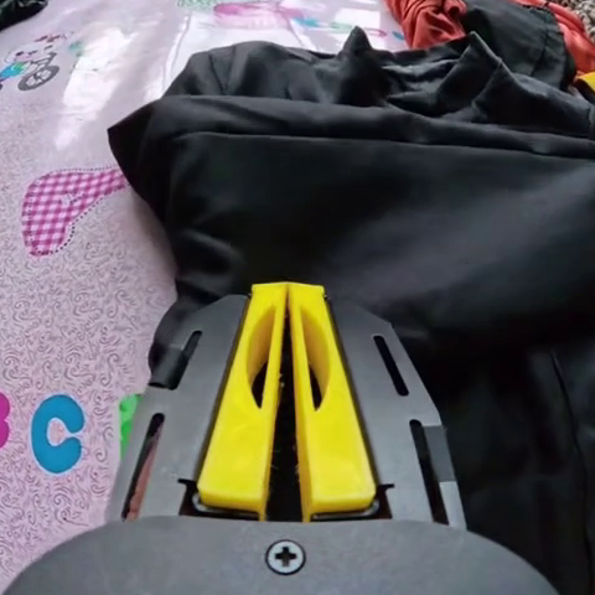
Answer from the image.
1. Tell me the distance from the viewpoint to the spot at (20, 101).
29.6 centimeters
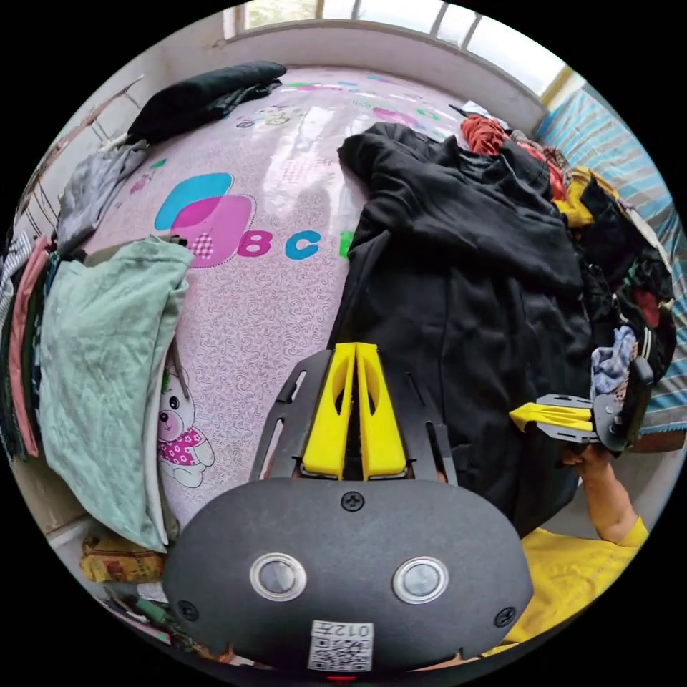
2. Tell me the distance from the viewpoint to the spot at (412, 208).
19.6 centimeters
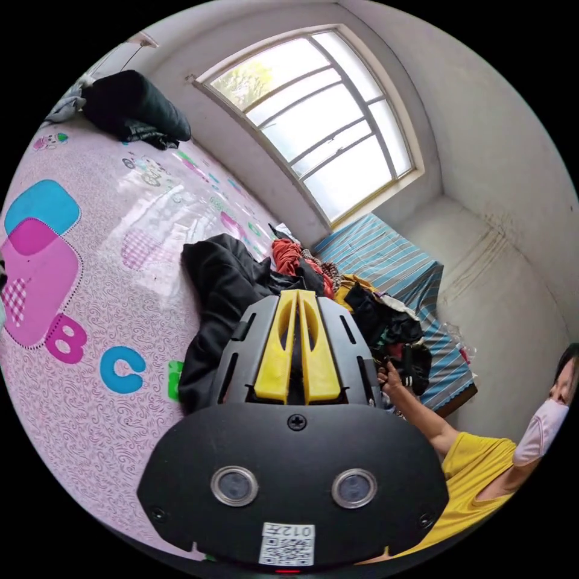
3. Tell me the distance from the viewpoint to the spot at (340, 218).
235.6 centimeters
